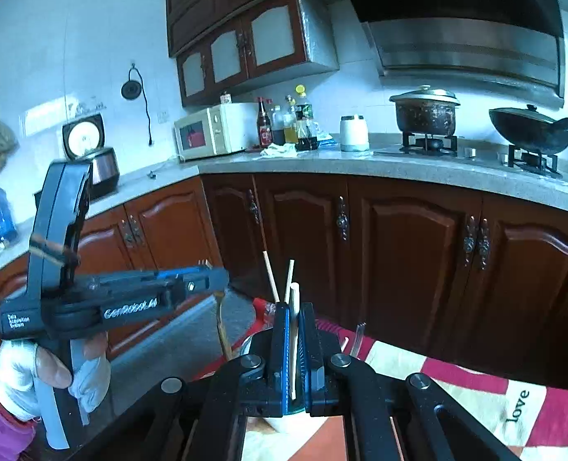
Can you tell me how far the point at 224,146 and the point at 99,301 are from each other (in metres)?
1.348

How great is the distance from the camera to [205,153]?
1.418 m

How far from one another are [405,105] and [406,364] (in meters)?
0.737

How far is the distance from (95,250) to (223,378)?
113.0cm

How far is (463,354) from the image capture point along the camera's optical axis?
649 millimetres

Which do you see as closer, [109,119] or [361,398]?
[361,398]

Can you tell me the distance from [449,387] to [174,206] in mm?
1235

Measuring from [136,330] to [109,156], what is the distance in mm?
862

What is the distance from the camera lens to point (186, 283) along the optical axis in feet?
0.536

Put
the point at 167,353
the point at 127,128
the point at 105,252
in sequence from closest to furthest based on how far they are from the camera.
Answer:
the point at 105,252, the point at 167,353, the point at 127,128

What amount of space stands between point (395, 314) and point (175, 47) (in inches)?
80.10

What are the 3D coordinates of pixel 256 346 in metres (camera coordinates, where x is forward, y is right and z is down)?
(0.089, -0.011, 0.044)

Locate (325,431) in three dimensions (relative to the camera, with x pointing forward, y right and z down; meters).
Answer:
(0.294, 0.063, 0.303)

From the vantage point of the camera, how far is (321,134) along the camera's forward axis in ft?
3.618

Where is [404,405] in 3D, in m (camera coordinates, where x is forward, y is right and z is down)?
(0.058, 0.037, 0.054)

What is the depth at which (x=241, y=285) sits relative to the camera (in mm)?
1408

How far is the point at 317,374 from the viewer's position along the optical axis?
0.236 ft

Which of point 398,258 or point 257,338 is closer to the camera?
point 257,338

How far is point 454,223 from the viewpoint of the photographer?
1.862 ft

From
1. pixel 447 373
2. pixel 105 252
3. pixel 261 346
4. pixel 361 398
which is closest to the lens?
pixel 361 398

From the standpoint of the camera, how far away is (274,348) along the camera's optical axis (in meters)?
0.085

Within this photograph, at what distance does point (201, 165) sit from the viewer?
1.188 meters

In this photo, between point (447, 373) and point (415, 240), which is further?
point (415, 240)
